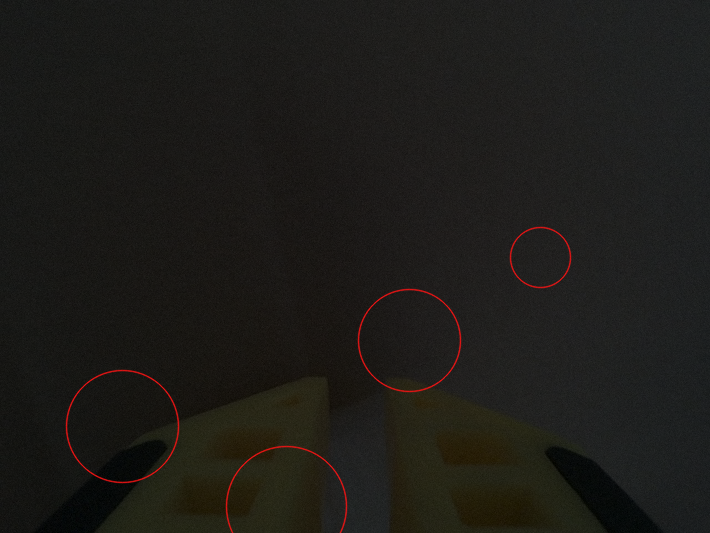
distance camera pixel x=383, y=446 Around 4.2 in.
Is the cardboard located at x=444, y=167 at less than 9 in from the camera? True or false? True.
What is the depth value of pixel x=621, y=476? Around 5.9 in.
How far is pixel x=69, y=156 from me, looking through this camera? Around 2.8 in.
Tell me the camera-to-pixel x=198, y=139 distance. Around 3.1 in.
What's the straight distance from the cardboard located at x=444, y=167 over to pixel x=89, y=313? Around 3.1 in.
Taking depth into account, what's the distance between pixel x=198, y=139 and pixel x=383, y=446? Around 3.2 in.
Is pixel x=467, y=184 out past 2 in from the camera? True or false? True.
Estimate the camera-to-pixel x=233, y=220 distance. Around 3.3 in.
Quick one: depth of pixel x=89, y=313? Around 3.0 in.
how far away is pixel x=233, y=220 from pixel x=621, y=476 Around 6.2 in.
